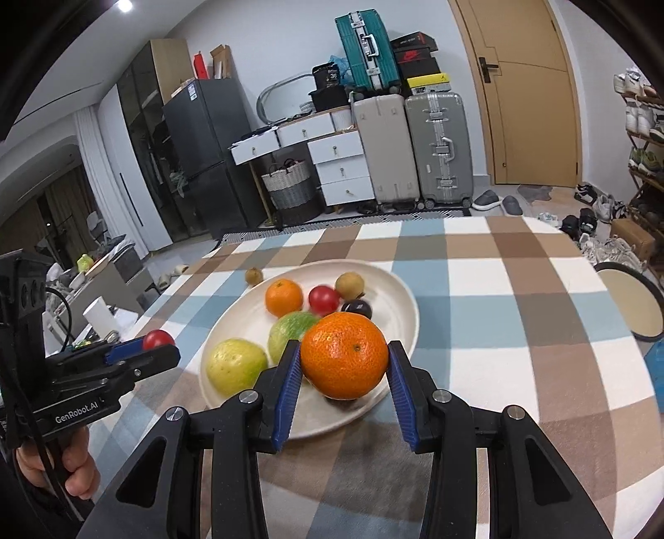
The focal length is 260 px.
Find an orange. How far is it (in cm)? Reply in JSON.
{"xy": [344, 350], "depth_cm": 10.2}
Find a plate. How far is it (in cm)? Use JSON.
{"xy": [319, 414], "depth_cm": 16.2}
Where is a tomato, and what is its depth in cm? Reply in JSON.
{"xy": [157, 337], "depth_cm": 15.3}
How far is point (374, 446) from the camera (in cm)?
13.7
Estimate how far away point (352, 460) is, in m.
0.132
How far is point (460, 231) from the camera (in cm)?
31.9
